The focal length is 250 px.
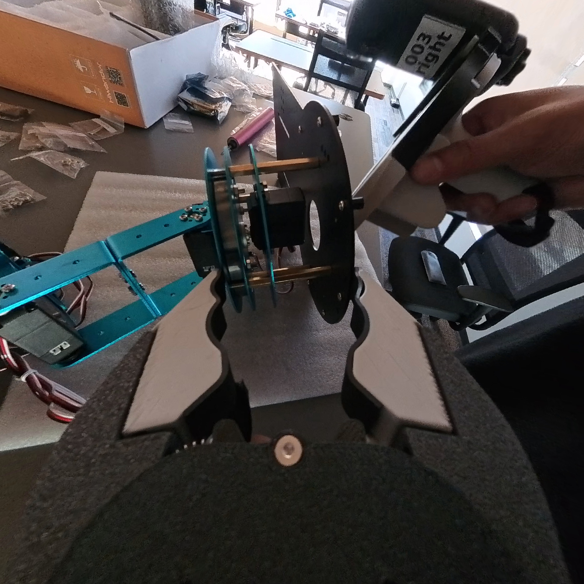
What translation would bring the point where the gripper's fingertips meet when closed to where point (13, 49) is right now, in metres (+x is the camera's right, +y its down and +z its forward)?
(-0.346, -0.287, 0.152)

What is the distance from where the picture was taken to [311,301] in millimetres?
250

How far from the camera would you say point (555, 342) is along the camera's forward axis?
0.629 feet

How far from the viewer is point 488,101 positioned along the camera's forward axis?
164mm

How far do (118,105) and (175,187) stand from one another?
163 mm

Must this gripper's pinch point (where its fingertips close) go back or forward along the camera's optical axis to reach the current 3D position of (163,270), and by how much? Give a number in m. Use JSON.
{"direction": "forward", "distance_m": 0.081}

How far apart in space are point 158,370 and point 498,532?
0.085 metres

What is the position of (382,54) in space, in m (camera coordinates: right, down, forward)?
(0.069, -0.182, 0.188)

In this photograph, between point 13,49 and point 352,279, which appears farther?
point 13,49

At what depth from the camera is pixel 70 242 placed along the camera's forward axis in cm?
22.8

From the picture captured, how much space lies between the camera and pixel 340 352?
8.85 inches

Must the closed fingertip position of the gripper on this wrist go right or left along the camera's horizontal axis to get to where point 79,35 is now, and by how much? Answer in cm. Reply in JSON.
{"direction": "left", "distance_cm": 24.7}

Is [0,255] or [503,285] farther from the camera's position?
[503,285]

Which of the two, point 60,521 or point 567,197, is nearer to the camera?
point 60,521

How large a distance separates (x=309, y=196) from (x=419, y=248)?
4.673ft

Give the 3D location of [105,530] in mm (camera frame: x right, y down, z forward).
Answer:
(-31, 40, 41)

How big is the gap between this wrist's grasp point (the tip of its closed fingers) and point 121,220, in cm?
21.3

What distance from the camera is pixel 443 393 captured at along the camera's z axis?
67 millimetres

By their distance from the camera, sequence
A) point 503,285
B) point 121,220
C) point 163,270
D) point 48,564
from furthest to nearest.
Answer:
point 503,285, point 121,220, point 163,270, point 48,564

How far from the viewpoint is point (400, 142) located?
0.483 ft

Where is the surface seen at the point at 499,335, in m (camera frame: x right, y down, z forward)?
(0.213, 0.045, 0.251)

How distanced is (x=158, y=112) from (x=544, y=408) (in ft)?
1.828

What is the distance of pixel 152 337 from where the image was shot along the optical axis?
85 millimetres

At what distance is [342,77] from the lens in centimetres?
191.2

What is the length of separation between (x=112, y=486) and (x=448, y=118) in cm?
20.9

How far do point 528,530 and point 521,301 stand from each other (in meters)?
1.373

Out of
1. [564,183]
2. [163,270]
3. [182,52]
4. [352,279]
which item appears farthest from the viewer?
[182,52]
